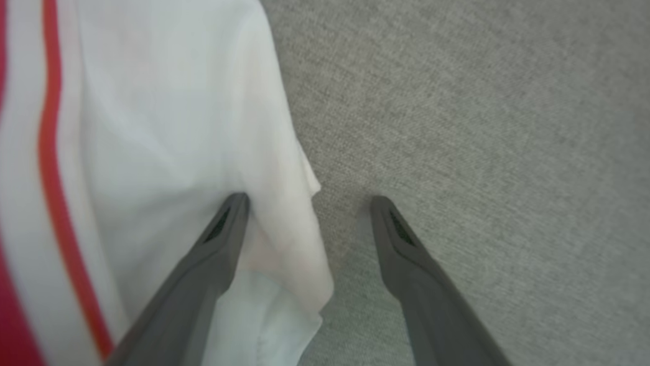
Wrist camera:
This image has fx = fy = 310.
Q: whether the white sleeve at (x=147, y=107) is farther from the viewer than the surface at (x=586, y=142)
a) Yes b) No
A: b
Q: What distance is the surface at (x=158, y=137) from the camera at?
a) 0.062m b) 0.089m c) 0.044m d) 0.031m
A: b
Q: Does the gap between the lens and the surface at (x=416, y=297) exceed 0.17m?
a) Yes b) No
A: b
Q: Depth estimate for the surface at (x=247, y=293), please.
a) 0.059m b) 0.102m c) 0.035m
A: b
